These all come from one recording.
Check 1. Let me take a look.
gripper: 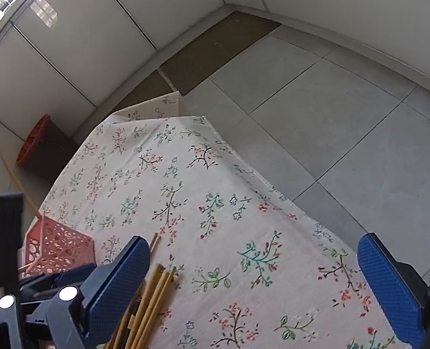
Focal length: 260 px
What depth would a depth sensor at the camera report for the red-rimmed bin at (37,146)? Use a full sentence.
The camera sees the red-rimmed bin at (37,146) at a depth of 86.1 centimetres.
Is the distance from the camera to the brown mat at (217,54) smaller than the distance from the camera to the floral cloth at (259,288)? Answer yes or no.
No
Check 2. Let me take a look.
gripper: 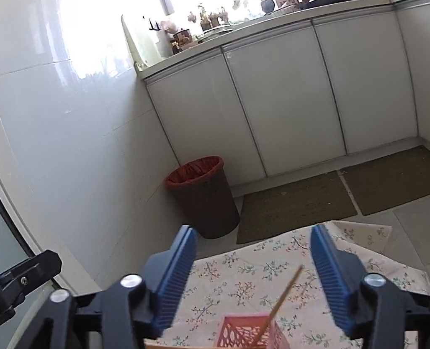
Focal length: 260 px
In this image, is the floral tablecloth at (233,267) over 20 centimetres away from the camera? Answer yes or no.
Yes
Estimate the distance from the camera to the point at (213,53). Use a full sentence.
The camera sees the point at (213,53) at a depth of 102.7 centimetres.
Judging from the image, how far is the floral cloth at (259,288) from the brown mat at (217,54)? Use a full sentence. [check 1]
The Euclidean distance from the floral cloth at (259,288) to the brown mat at (217,54) measures 97.6 centimetres.
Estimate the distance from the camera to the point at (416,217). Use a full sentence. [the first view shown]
In camera coordinates, the point at (416,217) has a depth of 36.6 centimetres.
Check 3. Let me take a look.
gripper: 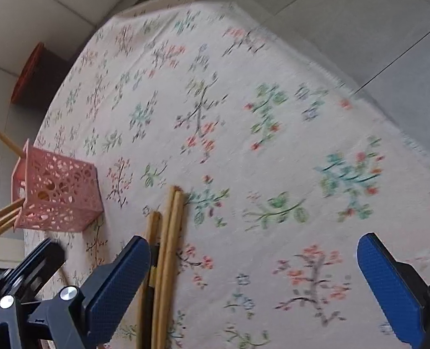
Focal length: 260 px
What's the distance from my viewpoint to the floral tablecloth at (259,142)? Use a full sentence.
The scene depth at the floral tablecloth at (259,142) is 18.9 centimetres.
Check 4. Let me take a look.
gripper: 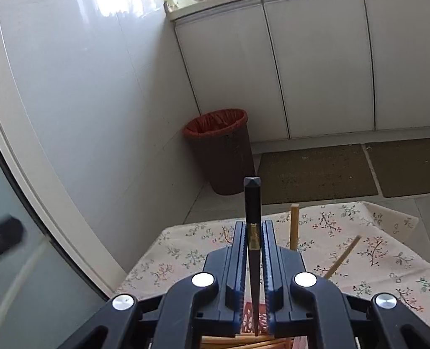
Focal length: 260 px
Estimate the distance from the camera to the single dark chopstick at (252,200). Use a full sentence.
As far as I can tell, the single dark chopstick at (252,200) is 11.2 centimetres from the camera.
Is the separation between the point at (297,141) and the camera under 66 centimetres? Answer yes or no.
No
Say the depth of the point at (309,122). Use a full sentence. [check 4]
The camera sees the point at (309,122) at a depth of 108.3 centimetres.
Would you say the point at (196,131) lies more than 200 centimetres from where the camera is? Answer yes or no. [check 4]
No
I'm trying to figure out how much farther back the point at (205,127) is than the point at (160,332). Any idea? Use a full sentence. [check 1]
The front-to-back separation from the point at (160,332) back to the point at (205,127) is 18.1 centimetres.
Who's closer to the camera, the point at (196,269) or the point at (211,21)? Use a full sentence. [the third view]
Comparing the point at (196,269) and the point at (211,21), the smaller distance from the camera belongs to the point at (196,269).
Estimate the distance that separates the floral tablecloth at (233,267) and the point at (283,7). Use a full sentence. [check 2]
From the floral tablecloth at (233,267) to the point at (283,7) it is 142.0 centimetres.
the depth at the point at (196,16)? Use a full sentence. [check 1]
The camera sees the point at (196,16) at a depth of 107.8 centimetres.
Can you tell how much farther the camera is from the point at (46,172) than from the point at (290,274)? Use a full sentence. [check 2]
Measured from the camera, the point at (46,172) sits behind the point at (290,274) by 13.0 centimetres.
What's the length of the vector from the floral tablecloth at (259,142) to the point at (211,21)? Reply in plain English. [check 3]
Straight-line distance, the floral tablecloth at (259,142) to the point at (211,21): 16.0 centimetres.
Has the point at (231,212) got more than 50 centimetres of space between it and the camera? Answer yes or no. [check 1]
No
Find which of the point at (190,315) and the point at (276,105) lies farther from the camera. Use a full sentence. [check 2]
Looking at the point at (190,315) and the point at (276,105), the one further back is the point at (276,105).
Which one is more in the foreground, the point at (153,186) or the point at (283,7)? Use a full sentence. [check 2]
Of the two, the point at (153,186) and the point at (283,7), the one nearest the camera is the point at (153,186).
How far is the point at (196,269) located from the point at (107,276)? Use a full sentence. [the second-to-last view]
Going straight from the point at (196,269) to the point at (107,276) covers 12.4 centimetres.
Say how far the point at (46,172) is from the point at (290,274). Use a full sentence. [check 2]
The distance of the point at (46,172) from the point at (290,274) is about 63.4 centimetres.
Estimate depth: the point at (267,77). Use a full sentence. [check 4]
Along the camera's viewing axis, the point at (267,77) is 101.6 centimetres out.
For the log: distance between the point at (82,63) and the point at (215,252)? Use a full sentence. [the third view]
The real-world distance between the point at (82,63) and the point at (215,252) is approximately 40.9 centimetres.
